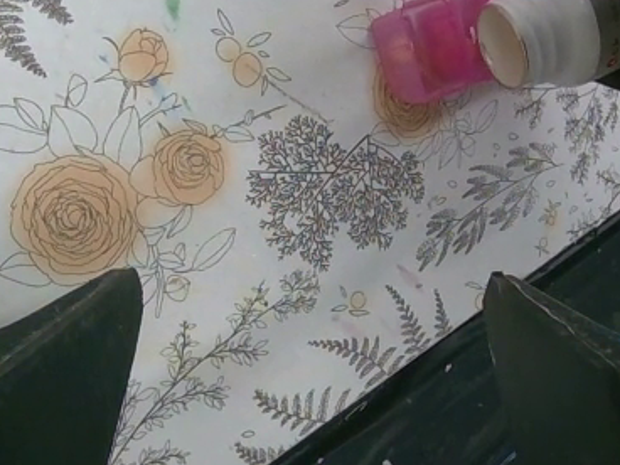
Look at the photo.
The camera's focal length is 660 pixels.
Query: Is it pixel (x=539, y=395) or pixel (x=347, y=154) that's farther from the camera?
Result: Pixel (x=347, y=154)
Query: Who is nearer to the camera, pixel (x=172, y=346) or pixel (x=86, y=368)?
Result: Pixel (x=86, y=368)
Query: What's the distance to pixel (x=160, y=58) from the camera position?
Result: 8.7 in
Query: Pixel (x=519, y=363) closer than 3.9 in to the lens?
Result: No
